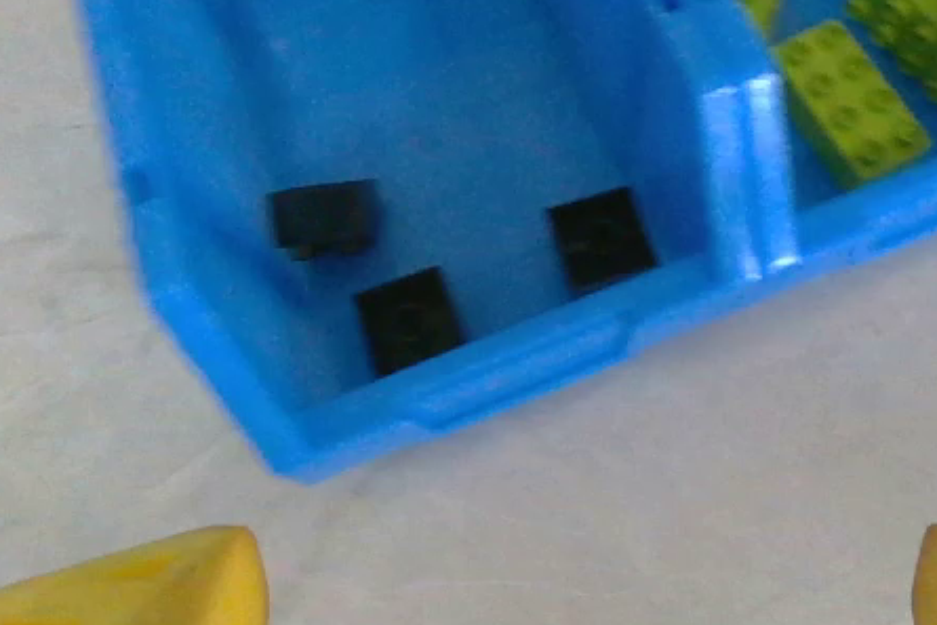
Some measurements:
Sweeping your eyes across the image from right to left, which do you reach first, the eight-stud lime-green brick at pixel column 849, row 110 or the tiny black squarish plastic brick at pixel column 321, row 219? the eight-stud lime-green brick
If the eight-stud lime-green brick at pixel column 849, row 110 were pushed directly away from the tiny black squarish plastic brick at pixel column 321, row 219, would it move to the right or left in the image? right
